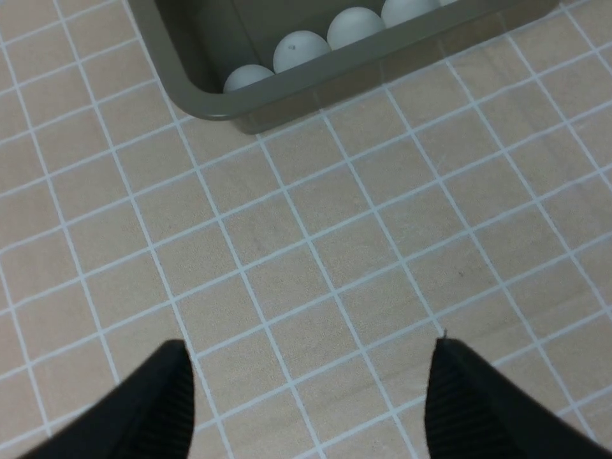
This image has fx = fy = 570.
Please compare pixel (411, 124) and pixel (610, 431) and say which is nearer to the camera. pixel (610, 431)
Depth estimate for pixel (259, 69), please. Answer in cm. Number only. 36.7
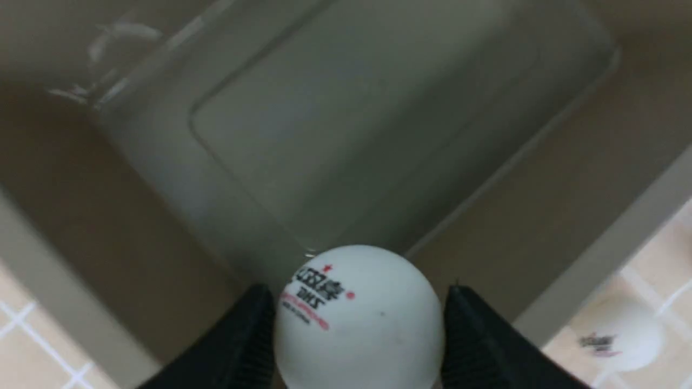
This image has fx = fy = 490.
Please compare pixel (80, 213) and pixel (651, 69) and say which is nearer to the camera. pixel (80, 213)
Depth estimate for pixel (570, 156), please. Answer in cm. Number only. 22.5
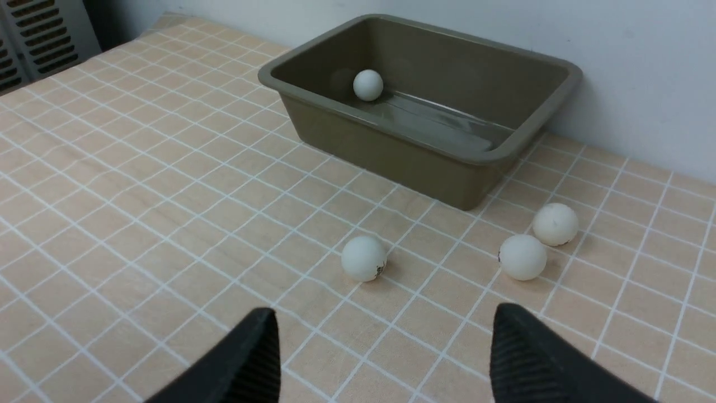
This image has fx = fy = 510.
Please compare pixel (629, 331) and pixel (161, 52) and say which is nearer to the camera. pixel (629, 331)
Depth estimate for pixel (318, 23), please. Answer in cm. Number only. 76.5
